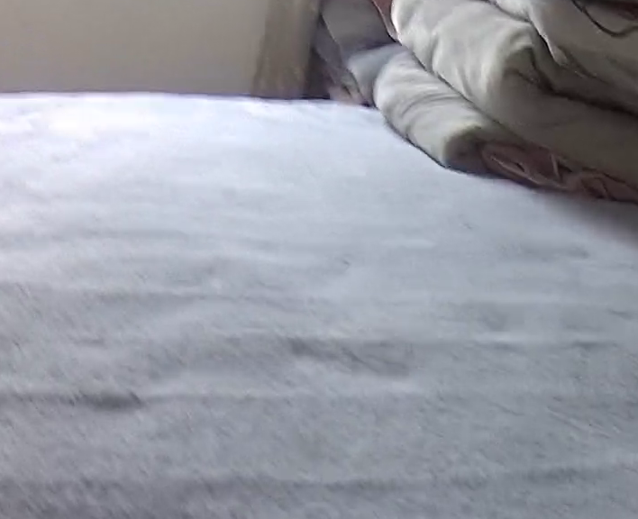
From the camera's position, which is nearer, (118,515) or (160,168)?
(118,515)

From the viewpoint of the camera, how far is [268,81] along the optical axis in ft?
8.094

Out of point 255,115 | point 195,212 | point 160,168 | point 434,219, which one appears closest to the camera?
point 195,212

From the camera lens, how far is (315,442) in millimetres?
262

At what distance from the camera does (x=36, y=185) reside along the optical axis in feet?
2.029

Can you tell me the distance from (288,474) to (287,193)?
0.454 meters

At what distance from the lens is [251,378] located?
30.6 centimetres

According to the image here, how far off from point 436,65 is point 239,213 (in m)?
0.656

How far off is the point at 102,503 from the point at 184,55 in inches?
95.11

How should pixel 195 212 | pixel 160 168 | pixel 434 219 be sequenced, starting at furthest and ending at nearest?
pixel 160 168 > pixel 434 219 > pixel 195 212

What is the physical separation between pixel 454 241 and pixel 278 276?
0.199 m

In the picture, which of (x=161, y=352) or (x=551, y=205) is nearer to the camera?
(x=161, y=352)

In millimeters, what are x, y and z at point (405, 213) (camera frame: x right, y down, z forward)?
(83, -45, 650)

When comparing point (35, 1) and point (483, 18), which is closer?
point (483, 18)

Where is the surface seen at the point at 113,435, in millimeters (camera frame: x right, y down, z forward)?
(-82, 66, 249)

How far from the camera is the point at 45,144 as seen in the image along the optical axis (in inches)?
32.72

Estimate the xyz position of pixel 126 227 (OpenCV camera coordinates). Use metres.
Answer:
(-0.148, -0.029, 0.509)

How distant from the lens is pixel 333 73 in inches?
91.81

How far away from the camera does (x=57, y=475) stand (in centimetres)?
22.1

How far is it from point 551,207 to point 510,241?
21.7 centimetres

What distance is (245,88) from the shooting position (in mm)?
2518

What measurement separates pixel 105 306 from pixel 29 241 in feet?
0.454

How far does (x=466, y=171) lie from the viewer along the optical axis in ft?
3.105
